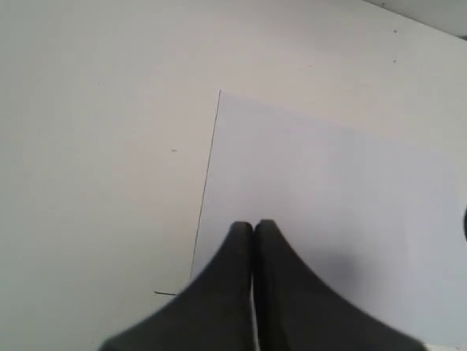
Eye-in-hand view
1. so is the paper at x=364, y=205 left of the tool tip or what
no
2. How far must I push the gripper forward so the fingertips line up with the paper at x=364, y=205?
Approximately 0.294 m.
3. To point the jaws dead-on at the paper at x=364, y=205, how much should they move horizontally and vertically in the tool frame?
0.126 m to the right, then 0.130 m down.
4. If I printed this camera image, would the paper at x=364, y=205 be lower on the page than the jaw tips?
No.
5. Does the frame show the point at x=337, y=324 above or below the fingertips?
Below.
